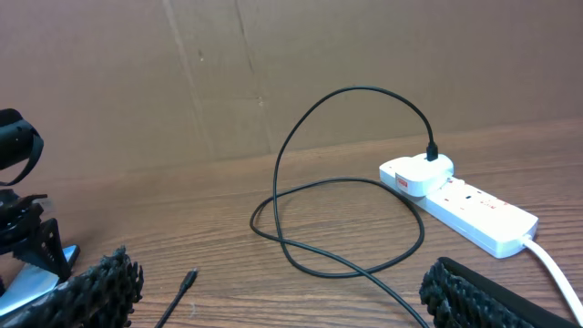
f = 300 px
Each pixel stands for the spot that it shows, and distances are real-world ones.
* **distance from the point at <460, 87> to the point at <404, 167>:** 27.4 cm.
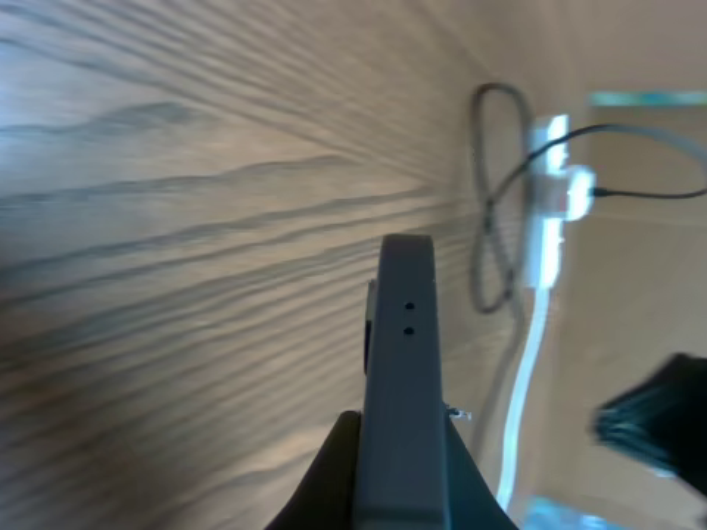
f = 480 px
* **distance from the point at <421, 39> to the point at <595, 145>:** 82.4 cm.
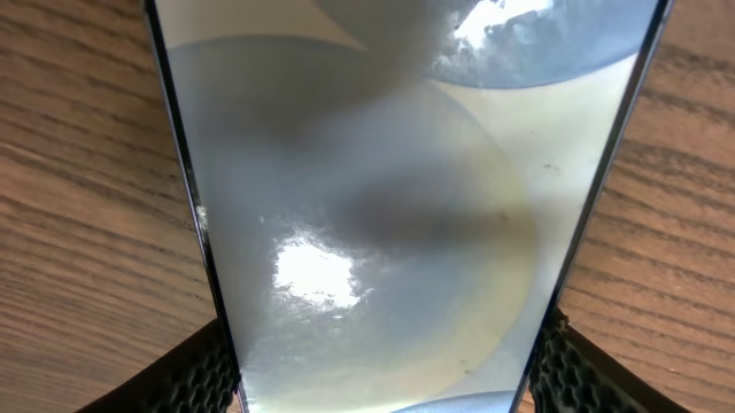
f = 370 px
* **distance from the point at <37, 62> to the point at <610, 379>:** 12.3 cm.
